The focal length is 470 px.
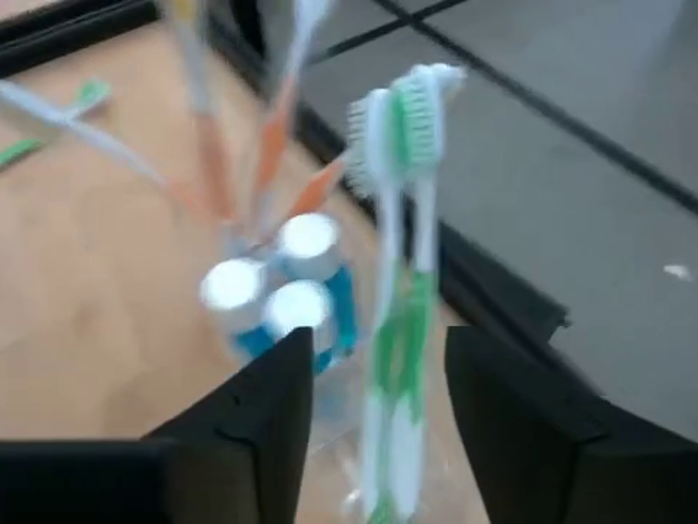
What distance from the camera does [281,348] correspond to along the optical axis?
0.089 meters

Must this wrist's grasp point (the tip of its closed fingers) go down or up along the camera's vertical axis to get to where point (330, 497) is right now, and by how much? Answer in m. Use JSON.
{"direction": "down", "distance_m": 0.090}

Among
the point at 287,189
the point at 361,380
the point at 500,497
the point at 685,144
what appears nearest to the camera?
the point at 500,497

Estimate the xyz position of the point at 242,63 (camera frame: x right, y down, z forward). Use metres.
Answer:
(-0.090, -0.168, 0.390)

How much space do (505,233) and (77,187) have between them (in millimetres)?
1165

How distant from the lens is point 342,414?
0.236 meters

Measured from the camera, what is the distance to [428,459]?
0.221 metres

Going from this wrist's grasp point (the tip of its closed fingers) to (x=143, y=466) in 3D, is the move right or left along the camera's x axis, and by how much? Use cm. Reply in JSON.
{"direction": "left", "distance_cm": 2.2}

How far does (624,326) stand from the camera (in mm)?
1140

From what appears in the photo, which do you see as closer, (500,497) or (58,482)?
(58,482)

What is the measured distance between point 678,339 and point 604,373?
0.207 m

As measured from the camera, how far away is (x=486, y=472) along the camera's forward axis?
84 millimetres

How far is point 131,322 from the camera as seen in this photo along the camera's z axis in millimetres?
274

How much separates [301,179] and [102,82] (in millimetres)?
237

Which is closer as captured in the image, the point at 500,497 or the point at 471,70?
the point at 500,497

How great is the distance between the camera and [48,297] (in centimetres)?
28.8

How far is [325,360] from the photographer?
174 millimetres

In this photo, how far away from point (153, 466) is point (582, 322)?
50.05 inches

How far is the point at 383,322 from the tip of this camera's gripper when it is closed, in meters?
0.036

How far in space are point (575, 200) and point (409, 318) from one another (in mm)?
1393

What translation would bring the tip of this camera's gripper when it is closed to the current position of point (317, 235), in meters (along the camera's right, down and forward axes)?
(-0.019, -0.029, 0.069)

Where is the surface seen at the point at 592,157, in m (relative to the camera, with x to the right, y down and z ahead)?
(0.752, -0.321, 1.455)

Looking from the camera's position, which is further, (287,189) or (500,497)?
(287,189)

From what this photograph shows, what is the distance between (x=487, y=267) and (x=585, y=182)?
1.314m

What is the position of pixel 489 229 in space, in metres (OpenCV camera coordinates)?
(0.395, -0.093, 1.329)

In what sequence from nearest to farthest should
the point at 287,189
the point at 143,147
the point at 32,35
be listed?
the point at 287,189
the point at 143,147
the point at 32,35

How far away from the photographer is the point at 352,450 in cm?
22.6
